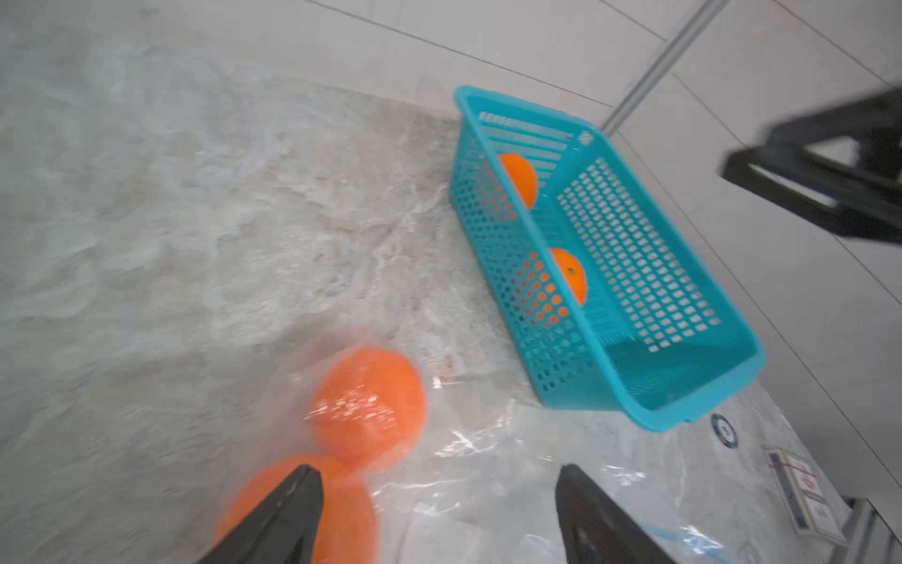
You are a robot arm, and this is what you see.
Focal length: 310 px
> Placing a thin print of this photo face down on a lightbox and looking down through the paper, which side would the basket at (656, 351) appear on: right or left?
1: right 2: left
2
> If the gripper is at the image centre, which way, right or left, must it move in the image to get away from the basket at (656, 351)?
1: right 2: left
2
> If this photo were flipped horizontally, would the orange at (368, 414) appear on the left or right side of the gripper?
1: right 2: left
1
